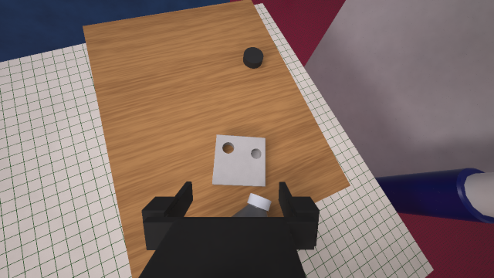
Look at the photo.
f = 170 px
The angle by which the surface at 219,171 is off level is 0°.
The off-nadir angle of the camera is 19°.
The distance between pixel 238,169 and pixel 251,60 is 8.0 in.
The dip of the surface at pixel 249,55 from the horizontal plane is 1°.
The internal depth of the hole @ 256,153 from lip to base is 0.5 in.
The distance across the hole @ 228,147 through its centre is 0.7 in.
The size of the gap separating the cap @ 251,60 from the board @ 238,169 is 5.7 in.
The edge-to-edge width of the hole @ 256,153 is 0.6 in.
